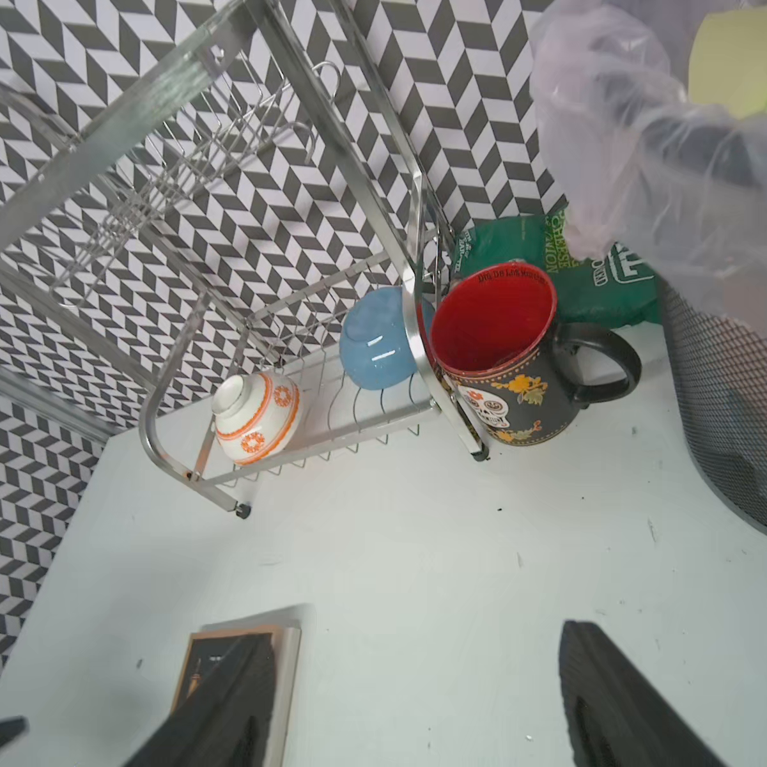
What move in the gripper's own frame would carry the fingertips to the book @ (291,663)? Give it in centimeters. Roughly is fine.
Answer: left 7 cm, down 28 cm, forward 18 cm
